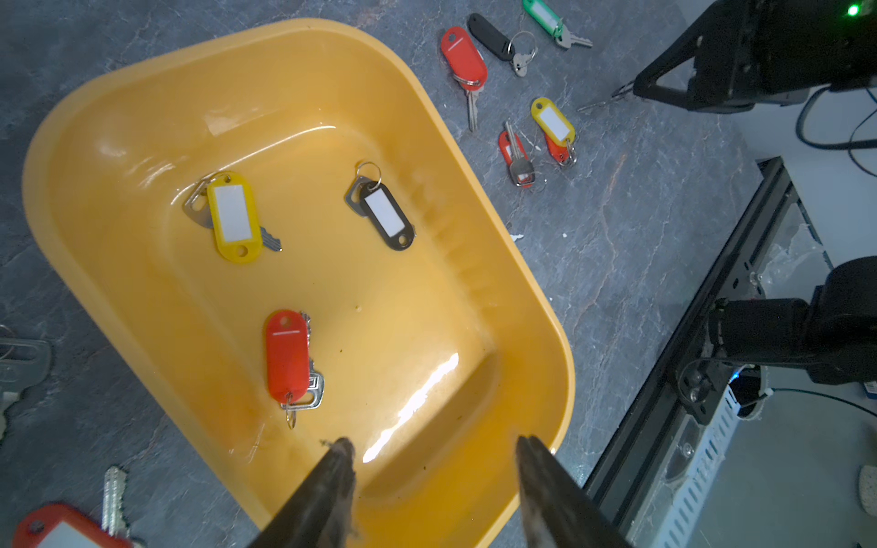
> To swap the yellow-tagged key at 235,229 and the black-tagged key at 379,204, which way should someone at the camera slide the black-tagged key at 379,204, left or right?
left
> If the robot clears objects from left to right in the image, which does it pick first, the yellow tag at 546,113 or the yellow-tagged key at 235,229?
the yellow-tagged key
> A puck slides from the red-tagged key at 287,335 horizontally toward the left border of the image. Will it go over the image's central vertical line?
no
> In standard image coordinates, where y grows downward, which of the yellow tag at 546,113 or the red-tagged key at 287,335 has the larger y value?
the red-tagged key
> When painting this scene from back to front, would the yellow tag at 546,113 be painted after the red-tagged key at 287,335?
no
> If you covered the half of the photo that does show the red-tagged key at 287,335, which half would stay visible, right or left?
right
